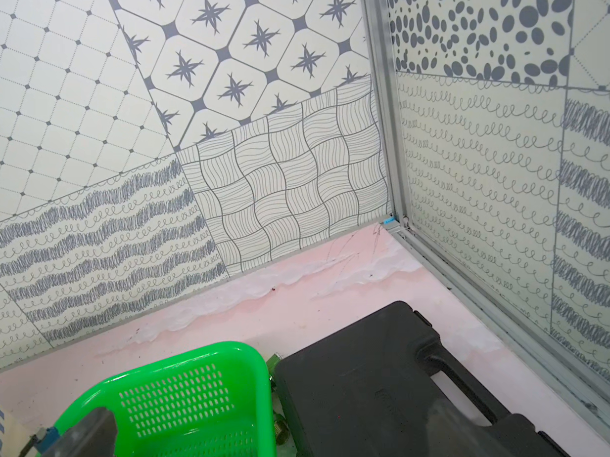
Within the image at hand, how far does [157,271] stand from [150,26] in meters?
0.419

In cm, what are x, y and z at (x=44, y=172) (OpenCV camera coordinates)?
(-45.5, -9.2, 53.1)

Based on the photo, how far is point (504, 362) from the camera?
41.2 cm

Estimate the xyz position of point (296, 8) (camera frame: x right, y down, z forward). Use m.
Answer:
(-0.017, -0.340, 0.553)

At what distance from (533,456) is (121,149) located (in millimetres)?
641

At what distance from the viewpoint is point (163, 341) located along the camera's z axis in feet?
1.900

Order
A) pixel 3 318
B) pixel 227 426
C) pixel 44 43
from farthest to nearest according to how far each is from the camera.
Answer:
pixel 3 318, pixel 44 43, pixel 227 426

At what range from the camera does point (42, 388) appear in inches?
21.81

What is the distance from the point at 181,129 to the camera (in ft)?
1.871

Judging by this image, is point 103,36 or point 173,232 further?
point 173,232

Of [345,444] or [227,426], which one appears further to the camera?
[227,426]

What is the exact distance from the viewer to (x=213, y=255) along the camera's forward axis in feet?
2.243

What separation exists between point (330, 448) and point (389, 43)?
22.54 inches

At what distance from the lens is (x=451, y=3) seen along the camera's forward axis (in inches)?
16.87

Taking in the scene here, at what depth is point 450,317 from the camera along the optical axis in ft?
1.571

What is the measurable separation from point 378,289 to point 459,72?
0.309 meters

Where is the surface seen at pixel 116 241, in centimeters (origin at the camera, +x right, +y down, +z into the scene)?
(-37.2, 2.3, 61.2)

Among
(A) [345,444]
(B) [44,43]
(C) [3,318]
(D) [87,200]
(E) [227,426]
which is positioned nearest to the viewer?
(A) [345,444]

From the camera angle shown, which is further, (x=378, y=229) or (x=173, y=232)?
(x=378, y=229)

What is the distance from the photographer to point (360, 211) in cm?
74.4

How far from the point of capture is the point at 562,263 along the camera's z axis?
417 mm

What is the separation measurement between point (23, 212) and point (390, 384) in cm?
65.0

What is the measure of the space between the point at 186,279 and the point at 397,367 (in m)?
0.481
